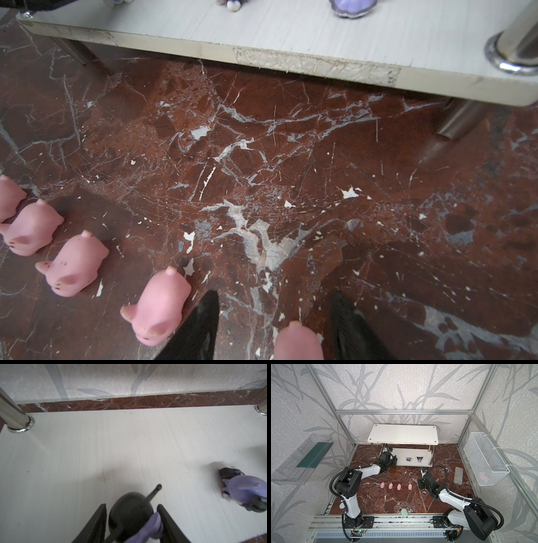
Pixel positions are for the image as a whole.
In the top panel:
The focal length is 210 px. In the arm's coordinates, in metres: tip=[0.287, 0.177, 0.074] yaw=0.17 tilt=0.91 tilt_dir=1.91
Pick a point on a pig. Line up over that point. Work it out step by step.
Pig: at (299, 345)
Spot straight below the gripper: (287, 293)
Offset right in the picture: about 0.009 m
Offset up in the picture: about -0.024 m
Picture right, in the arm's axes = (cos(yaw), sin(yaw)) = (cos(0.17), sin(0.17)) = (0.986, 0.169)
Picture up, in the arm's axes = (-sin(yaw), cos(yaw)) = (-0.169, 0.986)
Move = offset right * picture right + offset up * picture up = 0.009 * (0.986, 0.169) + (-0.024) * (-0.169, 0.986) = (0.013, -0.022) m
Goal = tip + move = (0.287, 0.177) + (0.013, -0.022) = (0.300, 0.155) m
Length of the move = sqrt(0.013^2 + (-0.022)^2) = 0.026 m
Lined up before moving (within 0.02 m)? 0.026 >= 0.02, so no
